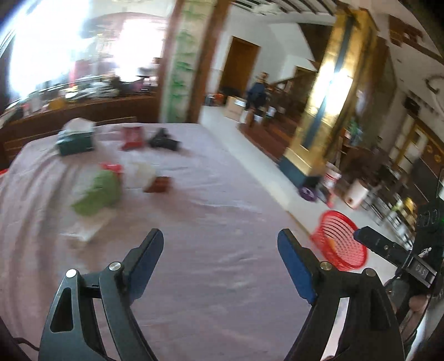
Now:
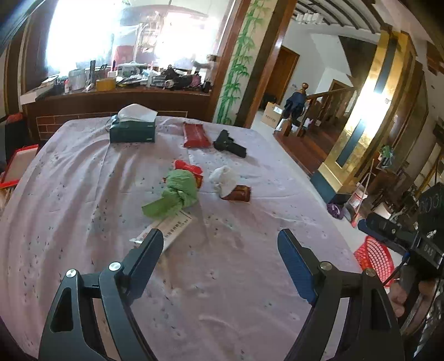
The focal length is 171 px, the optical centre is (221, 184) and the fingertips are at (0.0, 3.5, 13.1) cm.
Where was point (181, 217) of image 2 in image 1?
[103, 212]
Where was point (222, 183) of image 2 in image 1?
[141, 177]
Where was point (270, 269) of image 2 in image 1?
[186, 257]
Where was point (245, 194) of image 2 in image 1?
[164, 185]
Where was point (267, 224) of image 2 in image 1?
[189, 211]
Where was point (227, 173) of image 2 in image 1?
[140, 167]
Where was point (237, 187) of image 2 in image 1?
[158, 179]
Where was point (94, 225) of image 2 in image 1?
[40, 227]
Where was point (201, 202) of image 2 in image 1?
[125, 198]
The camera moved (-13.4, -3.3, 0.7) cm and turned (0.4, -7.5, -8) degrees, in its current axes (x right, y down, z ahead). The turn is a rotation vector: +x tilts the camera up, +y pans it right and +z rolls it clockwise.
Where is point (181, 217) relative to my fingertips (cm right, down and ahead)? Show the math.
In image 1: (103, 212)
Lens distortion: too large to triangulate
Depth ≈ 31.1 cm
Right of the camera ≈ -7.5 cm
Down from the camera ≈ 6.1 cm
From the fingertips = (right, down, depth) − fingertips = (-7.5, 6.1, 31.1) − (0.0, 3.5, 13.1) = (-7.5, 2.6, 18.0) cm
Would the fingertips close on that exact spot? no
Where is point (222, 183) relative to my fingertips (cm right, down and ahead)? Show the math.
In image 1: (141, 177)
Lens distortion: too large to triangulate
Depth ≈ 35.5 cm
Right of the camera ≈ 0.4 cm
Down from the camera ≈ -0.1 cm
From the fingertips = (right, down, depth) − fingertips = (0.4, -0.1, 35.5) − (0.0, 3.5, 13.1) = (0.4, -3.6, 22.4) cm
Would the fingertips close on that exact spot? no
